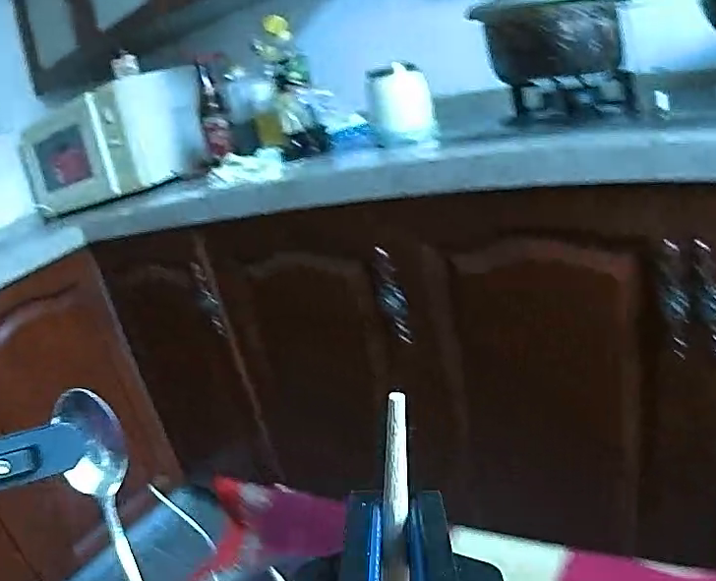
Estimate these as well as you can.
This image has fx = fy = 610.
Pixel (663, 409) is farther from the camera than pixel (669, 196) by 0.10 metres.
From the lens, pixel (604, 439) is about 0.78 metres away.
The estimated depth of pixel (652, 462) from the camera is 0.75 metres.
